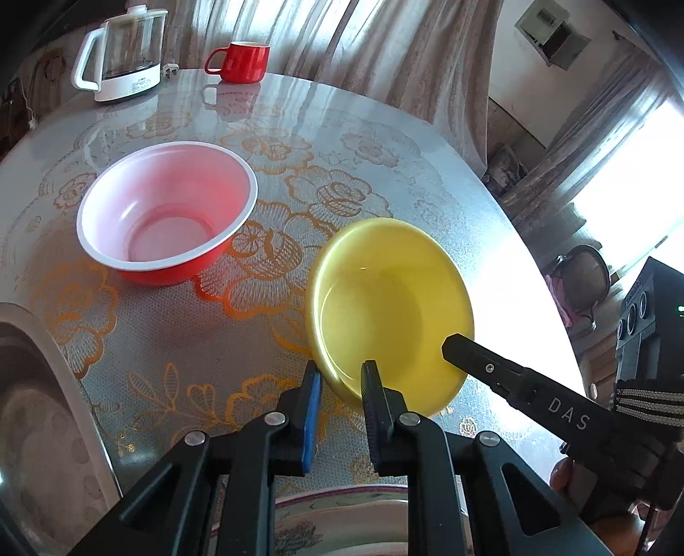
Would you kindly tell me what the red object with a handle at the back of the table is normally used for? It is normally used for drinking hot drinks such as tea or coffee.
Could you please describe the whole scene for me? A black gripper reaches over a table with a shiny floral covering, with its jaws near a tilted yellow bowl. A pink and red bowl, a metal container and a patterned dish are also on the table, with a red mug and a white-handled glass jug towards the back. Curtains hang behind the table, and bright light comes in from the right.
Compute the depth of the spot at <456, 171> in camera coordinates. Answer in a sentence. It's roughly 455 mm from the lens.
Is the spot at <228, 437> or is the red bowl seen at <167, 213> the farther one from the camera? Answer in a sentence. The red bowl seen at <167, 213> lies farther out.
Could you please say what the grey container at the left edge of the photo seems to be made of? Shiny metal, perhaps stainless steel.
